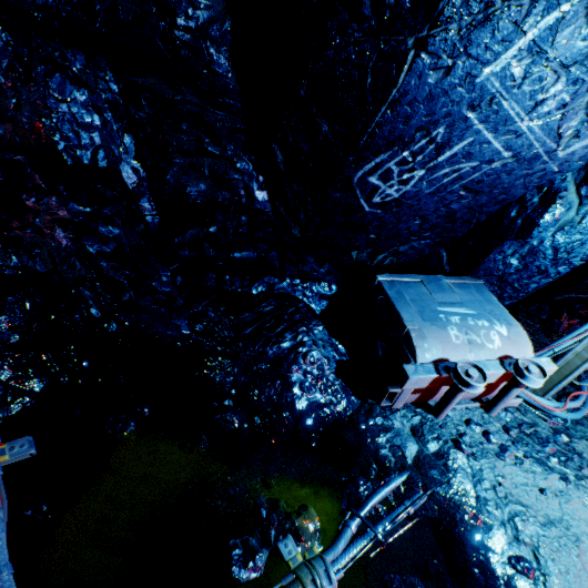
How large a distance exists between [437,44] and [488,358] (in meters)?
2.45

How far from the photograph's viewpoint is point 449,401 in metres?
2.95

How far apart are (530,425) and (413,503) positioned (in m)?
1.82

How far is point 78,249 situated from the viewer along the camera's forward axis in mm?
2719

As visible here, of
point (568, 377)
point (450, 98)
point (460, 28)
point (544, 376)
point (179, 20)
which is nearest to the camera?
point (460, 28)

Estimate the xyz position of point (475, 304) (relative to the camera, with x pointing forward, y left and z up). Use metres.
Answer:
(3.57, -1.86, -0.12)

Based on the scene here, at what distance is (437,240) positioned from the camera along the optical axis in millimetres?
4133

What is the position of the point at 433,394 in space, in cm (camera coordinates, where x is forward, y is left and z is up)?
(314, -127, -92)

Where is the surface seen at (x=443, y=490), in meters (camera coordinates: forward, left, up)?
(2.54, -1.12, -1.48)

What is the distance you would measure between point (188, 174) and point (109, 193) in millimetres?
821

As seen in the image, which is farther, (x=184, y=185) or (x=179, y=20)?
(x=184, y=185)

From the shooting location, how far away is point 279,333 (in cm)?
303

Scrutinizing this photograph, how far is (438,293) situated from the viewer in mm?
3568

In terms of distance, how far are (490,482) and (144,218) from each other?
3655 mm

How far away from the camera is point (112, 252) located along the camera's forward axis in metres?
2.89

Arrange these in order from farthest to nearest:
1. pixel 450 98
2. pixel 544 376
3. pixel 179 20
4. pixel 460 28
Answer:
pixel 544 376, pixel 179 20, pixel 450 98, pixel 460 28

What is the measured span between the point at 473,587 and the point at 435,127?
10.1 feet

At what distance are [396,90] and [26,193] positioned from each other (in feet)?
8.90

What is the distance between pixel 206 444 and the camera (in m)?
2.43

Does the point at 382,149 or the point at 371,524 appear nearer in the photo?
the point at 371,524

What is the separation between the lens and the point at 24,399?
2322mm

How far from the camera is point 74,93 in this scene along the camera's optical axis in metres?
2.82

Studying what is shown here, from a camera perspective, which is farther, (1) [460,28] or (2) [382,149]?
(2) [382,149]
